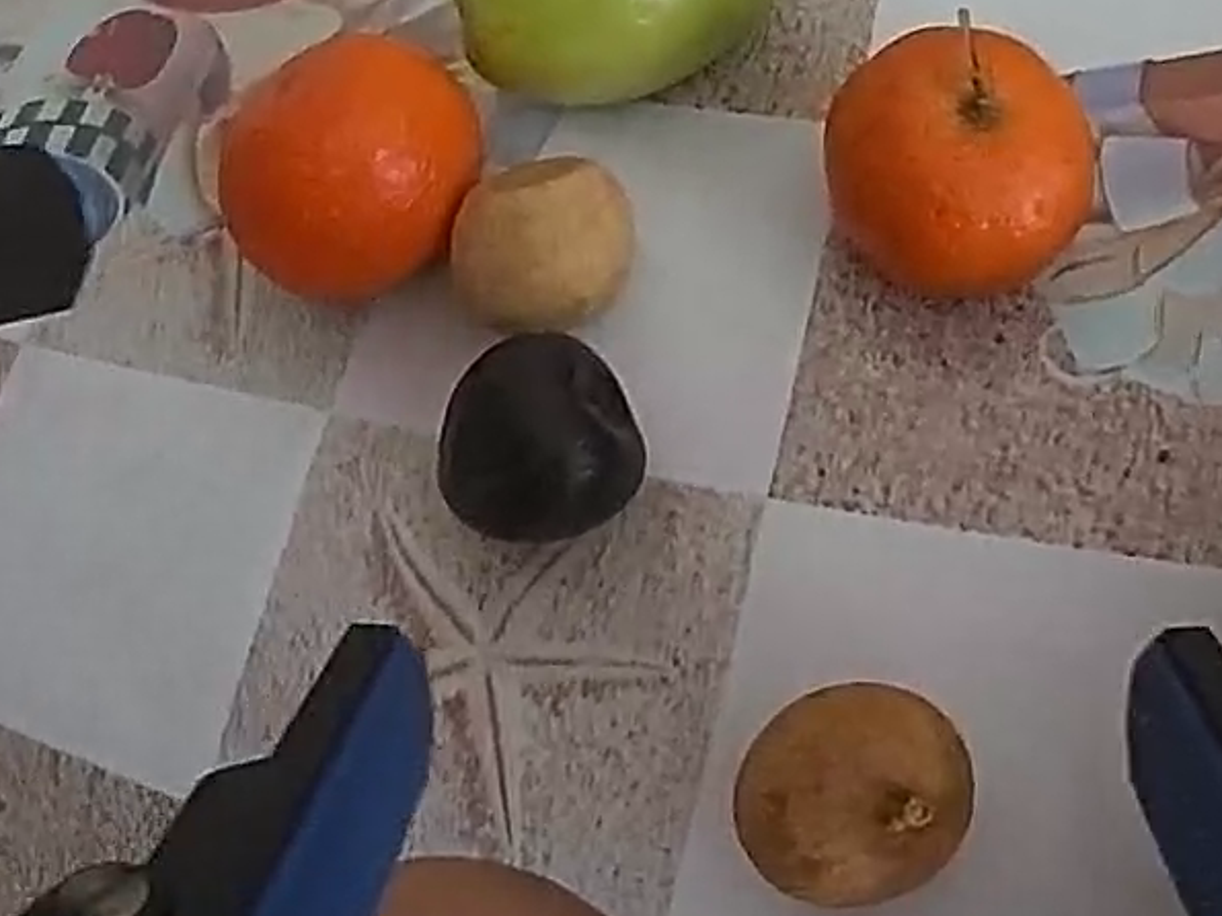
(1) If a robot sorting these two by position mixed up its rule and ordered them right-to-left instead of left-to-right, which comes first, the tangerine at (346, 165) or the small tan fruit at (551, 231)?
Solution: the small tan fruit
(2) If you subtract the horizontal image position of the small tan fruit at (551, 231) from that of the tangerine at (346, 165), measured from the left edge, is the result positive?
Solution: no
